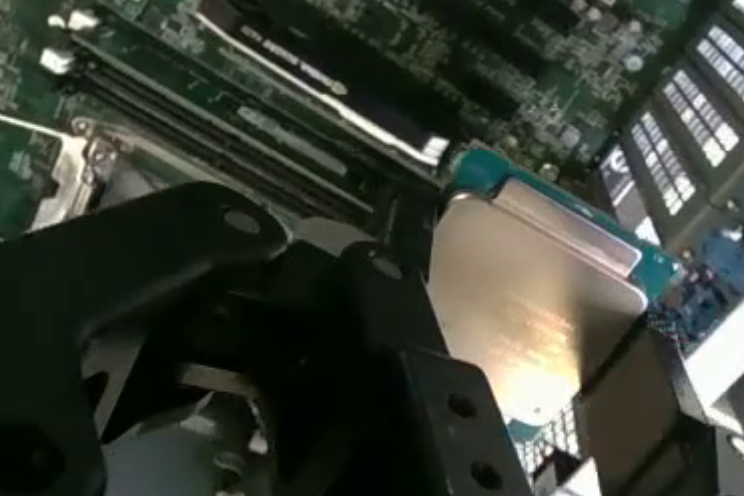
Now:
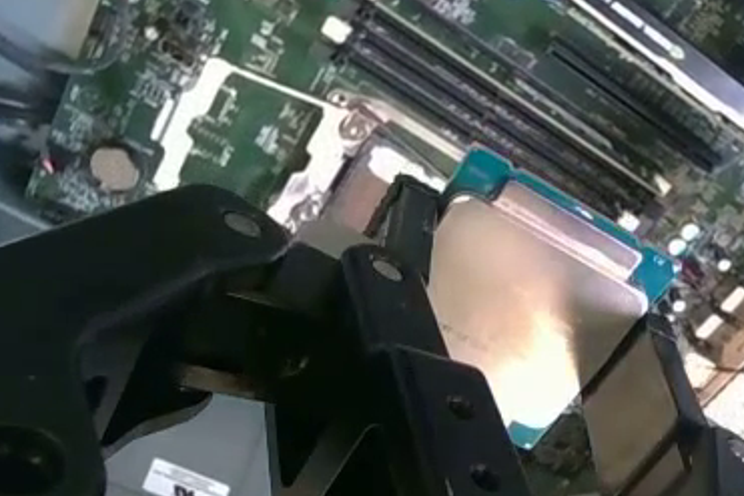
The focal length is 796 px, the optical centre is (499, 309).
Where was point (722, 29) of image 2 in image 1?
[451, 56]
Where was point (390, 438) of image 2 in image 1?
on the gripper
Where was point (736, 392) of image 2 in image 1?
hidden
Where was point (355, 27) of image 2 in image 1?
[80, 58]
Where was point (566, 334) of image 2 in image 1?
moved
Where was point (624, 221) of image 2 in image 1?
hidden
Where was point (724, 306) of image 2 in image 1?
hidden
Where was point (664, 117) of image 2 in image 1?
hidden
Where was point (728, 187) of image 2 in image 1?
hidden
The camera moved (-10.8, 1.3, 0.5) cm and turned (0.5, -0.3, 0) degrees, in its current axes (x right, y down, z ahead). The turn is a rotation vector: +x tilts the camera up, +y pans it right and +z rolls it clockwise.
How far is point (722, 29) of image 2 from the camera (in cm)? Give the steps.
Match in image 1: (451, 56)
Lens distortion: small
With the camera's turn undone = (451, 56) rotated by (-0.5, 0.3, 0) degrees = (455, 64)
Shift in x = 455 - 722 = -267 px
Pixels from centre = 455 - 499 = -44 px
Depth = (focal length × move right - pixels from centre × move ahead) / shift = (796 × (-10.8) - (-44) × 0.5) / (-267) = (-8596.8 - (-22)) / (-267) = -8574.8 / (-267) = 32.1 cm
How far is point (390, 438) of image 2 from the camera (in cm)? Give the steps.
Match in image 1: it moves with the camera, so can't triangulate
Depth ≈ 8.4 cm
